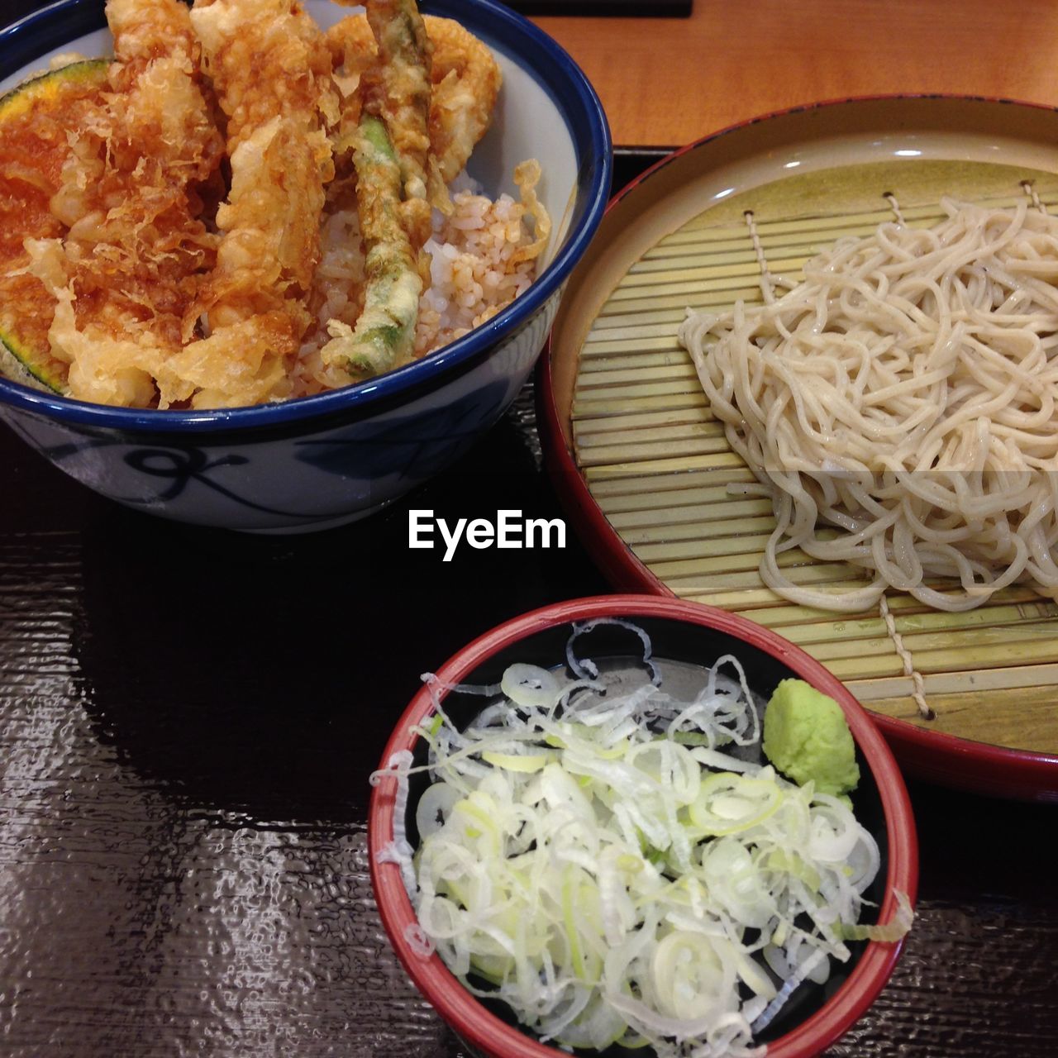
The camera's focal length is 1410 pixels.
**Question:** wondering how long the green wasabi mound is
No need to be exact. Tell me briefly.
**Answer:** About 2 cm, I think.

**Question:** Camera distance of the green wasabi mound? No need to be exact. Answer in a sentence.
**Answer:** That's 25 cm.

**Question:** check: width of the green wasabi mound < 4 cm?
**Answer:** yes

